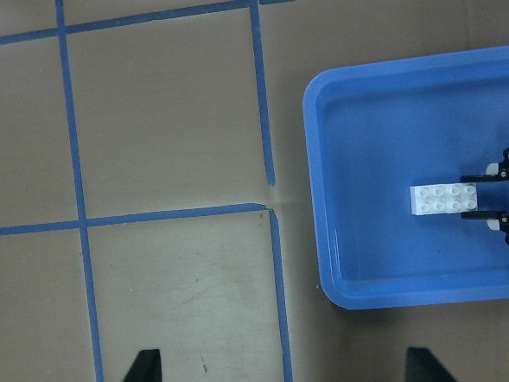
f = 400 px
Prompt: What is the Euclidean distance from the gripper fingertips to the white block @ (456, 198)? Use centimetres.
Response: 34.9

